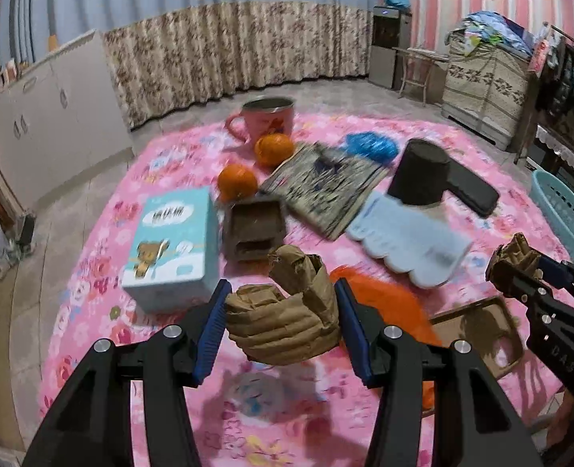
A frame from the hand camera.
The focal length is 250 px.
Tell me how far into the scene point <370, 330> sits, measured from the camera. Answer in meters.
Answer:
Somewhere near 0.076 m.
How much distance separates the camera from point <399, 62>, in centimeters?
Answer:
Approximately 204.6 cm.
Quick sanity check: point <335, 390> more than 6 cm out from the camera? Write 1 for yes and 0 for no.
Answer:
1
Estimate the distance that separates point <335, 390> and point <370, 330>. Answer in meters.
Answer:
The distance is about 0.101 m.
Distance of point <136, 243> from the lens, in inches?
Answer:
7.2 in, roughly.
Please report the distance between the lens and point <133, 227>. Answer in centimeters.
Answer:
It's roughly 25.8 cm from the lens.
